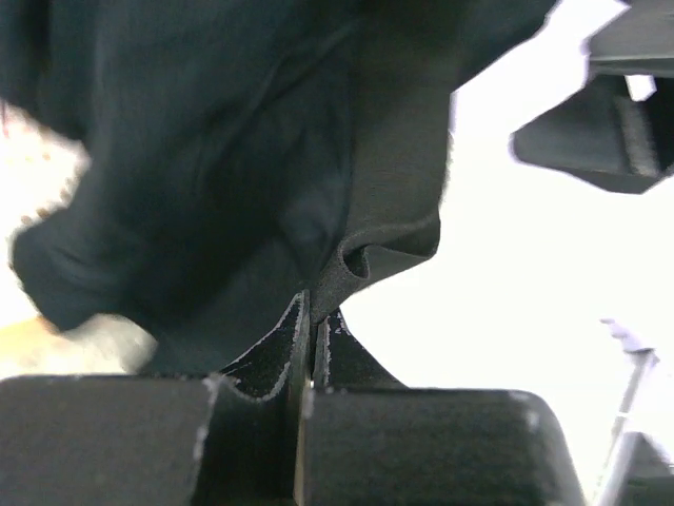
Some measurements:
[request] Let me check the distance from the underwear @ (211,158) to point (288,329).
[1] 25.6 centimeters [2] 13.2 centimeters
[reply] [2]
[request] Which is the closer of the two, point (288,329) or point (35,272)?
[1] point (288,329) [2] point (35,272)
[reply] [1]
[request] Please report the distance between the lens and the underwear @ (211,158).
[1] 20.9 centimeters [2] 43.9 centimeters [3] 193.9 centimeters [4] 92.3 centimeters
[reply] [1]
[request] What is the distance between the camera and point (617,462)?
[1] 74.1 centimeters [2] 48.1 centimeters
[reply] [2]
